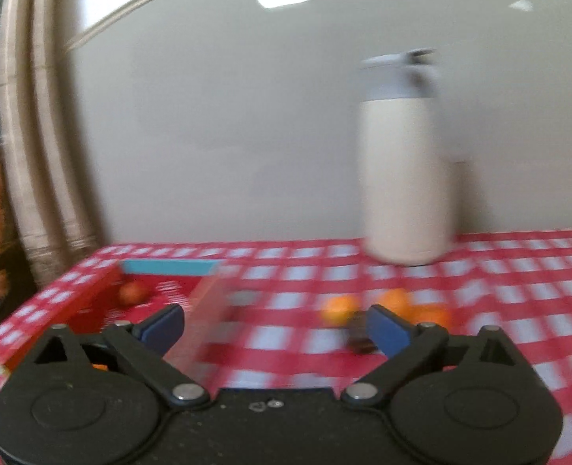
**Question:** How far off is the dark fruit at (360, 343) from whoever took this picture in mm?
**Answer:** roughly 232 mm

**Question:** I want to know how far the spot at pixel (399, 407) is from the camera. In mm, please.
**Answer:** roughly 49 mm

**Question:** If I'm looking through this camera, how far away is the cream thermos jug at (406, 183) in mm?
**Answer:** roughly 320 mm

